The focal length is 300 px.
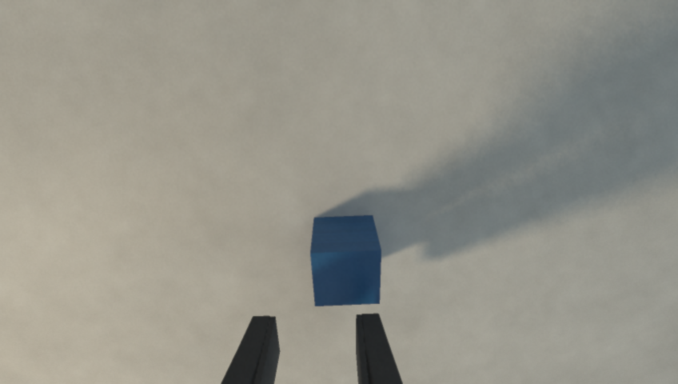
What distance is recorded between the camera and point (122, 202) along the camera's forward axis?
159 millimetres

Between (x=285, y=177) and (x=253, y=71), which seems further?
(x=285, y=177)

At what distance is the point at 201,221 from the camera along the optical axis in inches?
6.47

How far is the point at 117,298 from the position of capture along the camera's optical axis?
0.609 feet

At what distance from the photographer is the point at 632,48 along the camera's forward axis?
0.133 meters

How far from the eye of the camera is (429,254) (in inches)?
6.98

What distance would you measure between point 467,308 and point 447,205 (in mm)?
79

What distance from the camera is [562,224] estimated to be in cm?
17.1

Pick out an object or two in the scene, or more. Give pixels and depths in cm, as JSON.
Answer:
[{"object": "cube", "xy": [345, 261], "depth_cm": 13.8}]

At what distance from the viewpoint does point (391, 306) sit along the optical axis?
194 mm

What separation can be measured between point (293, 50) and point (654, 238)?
22.5 centimetres

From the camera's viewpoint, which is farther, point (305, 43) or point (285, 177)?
point (285, 177)

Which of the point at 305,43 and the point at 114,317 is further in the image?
the point at 114,317

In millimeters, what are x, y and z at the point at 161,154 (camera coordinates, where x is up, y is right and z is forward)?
(18, -86, 148)

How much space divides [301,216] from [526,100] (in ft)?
0.405

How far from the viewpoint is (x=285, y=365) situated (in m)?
0.215

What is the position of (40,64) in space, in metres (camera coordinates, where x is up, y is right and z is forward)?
(0.055, -0.128, 0.130)

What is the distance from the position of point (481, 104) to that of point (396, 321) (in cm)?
14.1
